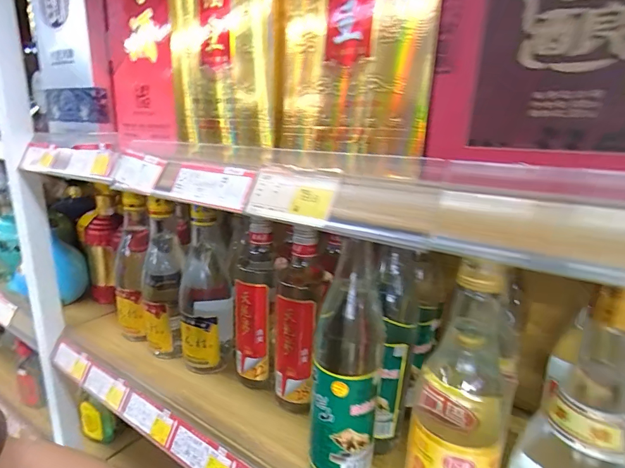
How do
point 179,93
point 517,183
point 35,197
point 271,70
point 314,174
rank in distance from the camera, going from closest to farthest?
point 517,183
point 314,174
point 271,70
point 179,93
point 35,197

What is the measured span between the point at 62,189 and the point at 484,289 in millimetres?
940

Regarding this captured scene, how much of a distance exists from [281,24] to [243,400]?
423 mm

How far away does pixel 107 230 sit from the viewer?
66.4 centimetres

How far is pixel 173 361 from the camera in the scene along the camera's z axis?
0.538 meters

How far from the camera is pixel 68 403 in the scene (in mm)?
624

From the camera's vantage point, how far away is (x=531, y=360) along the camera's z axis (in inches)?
17.44

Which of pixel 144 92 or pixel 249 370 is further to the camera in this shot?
pixel 249 370

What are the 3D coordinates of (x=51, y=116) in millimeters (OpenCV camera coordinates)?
(-337, -152, 477)

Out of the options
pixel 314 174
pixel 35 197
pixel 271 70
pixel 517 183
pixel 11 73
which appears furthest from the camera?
pixel 35 197

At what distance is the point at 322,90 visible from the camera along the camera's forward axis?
0.296 m

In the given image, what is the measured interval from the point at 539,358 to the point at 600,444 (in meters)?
0.239

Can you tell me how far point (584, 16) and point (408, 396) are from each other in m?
0.389

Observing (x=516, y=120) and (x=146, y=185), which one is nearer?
(x=516, y=120)

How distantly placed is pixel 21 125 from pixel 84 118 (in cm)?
12.5

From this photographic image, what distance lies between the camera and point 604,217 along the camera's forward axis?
0.176 metres

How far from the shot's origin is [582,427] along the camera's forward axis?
0.740 ft

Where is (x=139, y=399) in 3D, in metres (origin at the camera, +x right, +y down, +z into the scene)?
(-0.220, 0.211, 0.470)

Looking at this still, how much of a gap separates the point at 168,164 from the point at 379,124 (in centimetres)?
19.9

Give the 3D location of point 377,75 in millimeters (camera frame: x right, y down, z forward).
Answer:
(45, -110, 257)

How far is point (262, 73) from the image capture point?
1.080 ft

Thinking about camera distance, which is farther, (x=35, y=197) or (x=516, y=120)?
(x=35, y=197)

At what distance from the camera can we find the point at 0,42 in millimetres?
459
